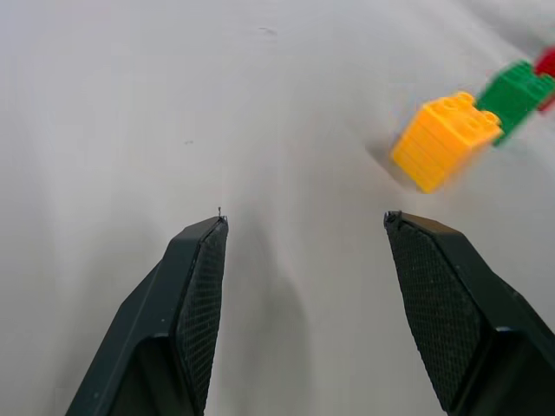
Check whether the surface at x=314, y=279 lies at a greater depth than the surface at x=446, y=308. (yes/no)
Yes
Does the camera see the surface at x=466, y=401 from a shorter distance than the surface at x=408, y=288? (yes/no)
Yes
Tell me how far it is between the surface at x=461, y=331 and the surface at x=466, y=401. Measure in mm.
14
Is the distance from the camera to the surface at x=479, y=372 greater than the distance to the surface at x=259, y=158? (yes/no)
No
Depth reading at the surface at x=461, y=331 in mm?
63
